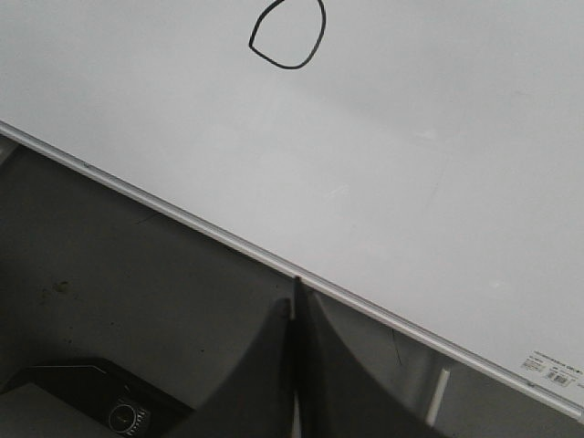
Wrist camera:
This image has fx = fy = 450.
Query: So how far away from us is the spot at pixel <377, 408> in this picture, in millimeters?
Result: The spot at pixel <377, 408> sits about 67 millimeters away.
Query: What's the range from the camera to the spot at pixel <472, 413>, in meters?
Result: The spot at pixel <472, 413> sits about 1.023 meters away.
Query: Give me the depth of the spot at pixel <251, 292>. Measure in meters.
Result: Estimated at 1.160 meters.
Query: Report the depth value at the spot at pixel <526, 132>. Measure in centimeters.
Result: It's about 33.8 centimeters away.
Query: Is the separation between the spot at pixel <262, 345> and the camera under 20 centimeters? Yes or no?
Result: yes
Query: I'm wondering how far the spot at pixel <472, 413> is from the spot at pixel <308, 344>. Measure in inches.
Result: Best guess: 43.7 inches.
